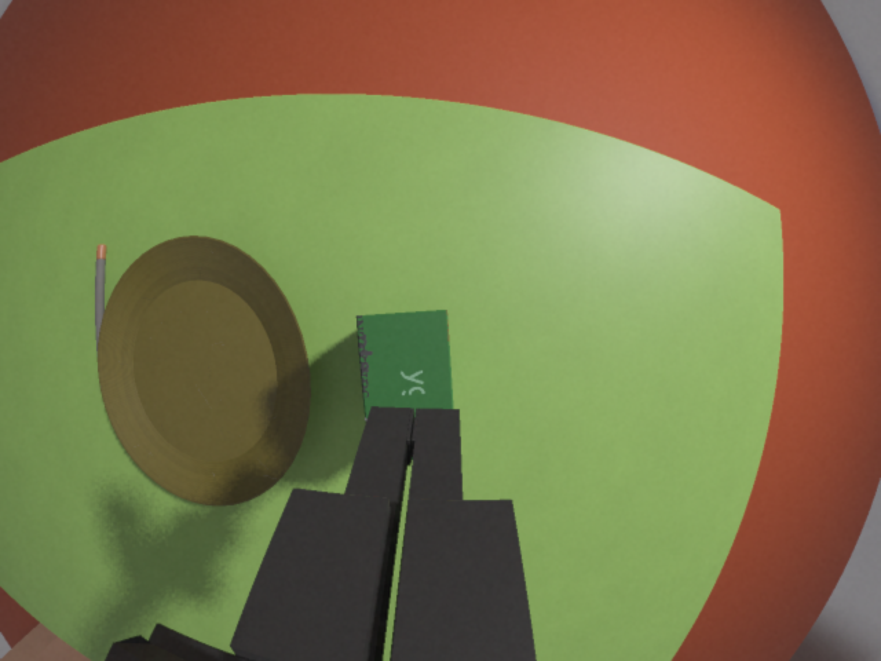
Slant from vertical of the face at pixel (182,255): 58 deg
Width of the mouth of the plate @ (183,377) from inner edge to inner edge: 7.7 in
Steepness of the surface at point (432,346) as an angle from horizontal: 0 deg
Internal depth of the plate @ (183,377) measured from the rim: 0.7 in
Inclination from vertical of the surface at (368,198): 90 deg
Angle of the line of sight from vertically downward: 5 deg
